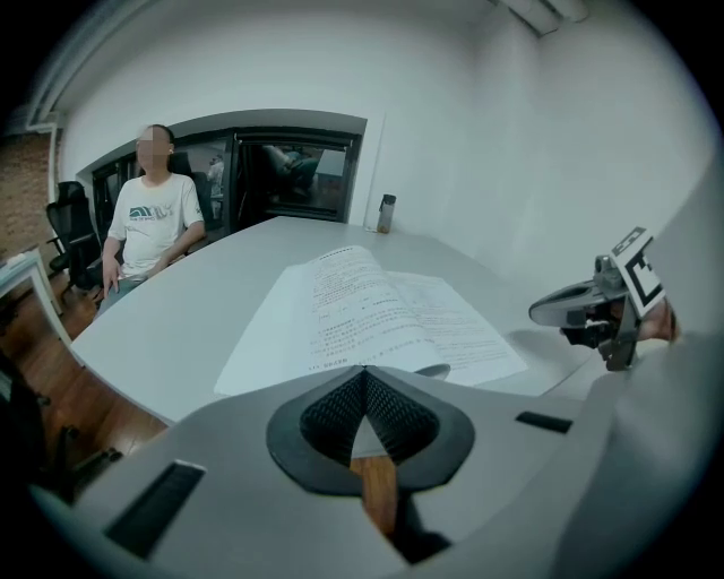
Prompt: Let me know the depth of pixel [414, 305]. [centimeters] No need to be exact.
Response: 26

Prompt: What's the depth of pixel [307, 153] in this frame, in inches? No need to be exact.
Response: 40

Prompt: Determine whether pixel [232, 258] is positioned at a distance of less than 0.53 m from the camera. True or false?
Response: True

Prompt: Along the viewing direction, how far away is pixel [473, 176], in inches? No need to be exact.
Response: 29

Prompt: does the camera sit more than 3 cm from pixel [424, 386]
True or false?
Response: True

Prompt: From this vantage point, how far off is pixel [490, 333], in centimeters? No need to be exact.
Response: 22

